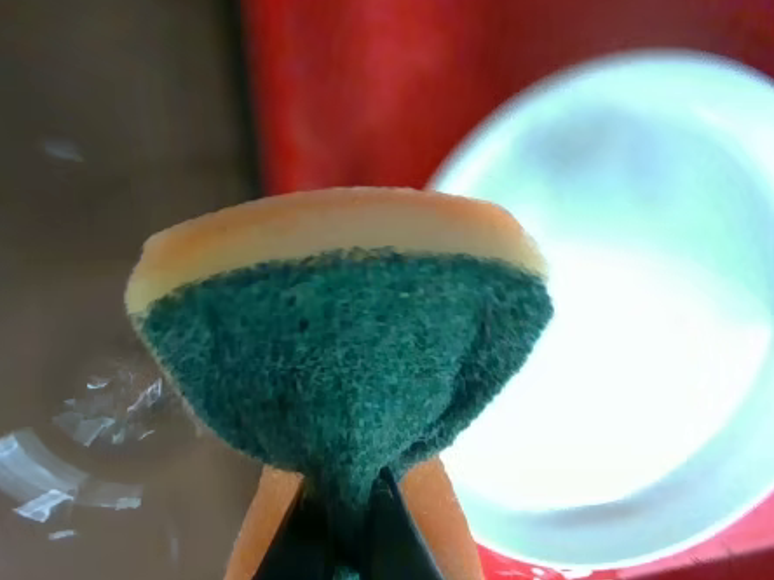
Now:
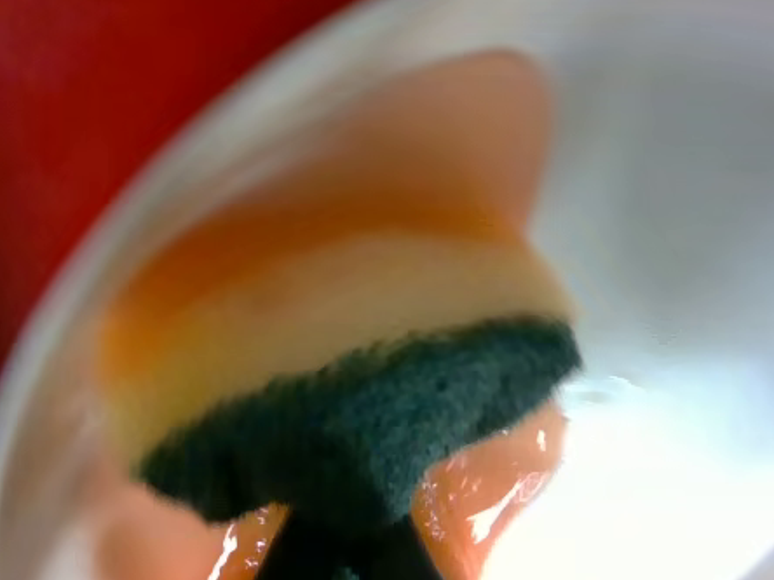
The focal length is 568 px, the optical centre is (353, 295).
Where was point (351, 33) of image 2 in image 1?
[512, 118]
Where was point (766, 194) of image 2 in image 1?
[681, 188]
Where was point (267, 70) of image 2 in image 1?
[482, 130]
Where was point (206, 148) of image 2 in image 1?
[457, 158]
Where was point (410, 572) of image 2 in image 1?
on the gripper
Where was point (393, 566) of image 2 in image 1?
on the gripper
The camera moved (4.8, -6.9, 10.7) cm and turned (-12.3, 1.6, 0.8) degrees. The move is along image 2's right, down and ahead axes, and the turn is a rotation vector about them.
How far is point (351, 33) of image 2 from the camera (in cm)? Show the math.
Match in image 1: (512, 118)
Lens distortion: small
Without the rotation = (512, 118) rotated by (12.3, -1.6, -0.8) degrees = (506, -28)
Shift in x = 506 - 351 = 155 px
Pixels from centre = 506 - 353 = 153 px
Depth = (focal length * move right - pixels from centre * move ahead) / shift = (568 * 4.8 - 153 * 10.7) / 155 = (2726.4 - 1637.1) / 155 = 1089.3 / 155 = 7.0 cm
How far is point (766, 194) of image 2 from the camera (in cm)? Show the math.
Match in image 1: (681, 188)
Lens distortion: small
Without the rotation = (681, 188) rotated by (12.3, -1.6, -0.8) degrees = (679, 52)
Shift in y = 52 - 194 = -142 px
Pixels from centre = 52 - 295 = -243 px
Depth = (focal length * move down - pixels from centre * move ahead) / shift = (568 * (-6.9) - (-243) * 10.7) / (-142) = (-3919.2 - (-2600.1)) / (-142) = -1319.1 / (-142) = 9.3 cm
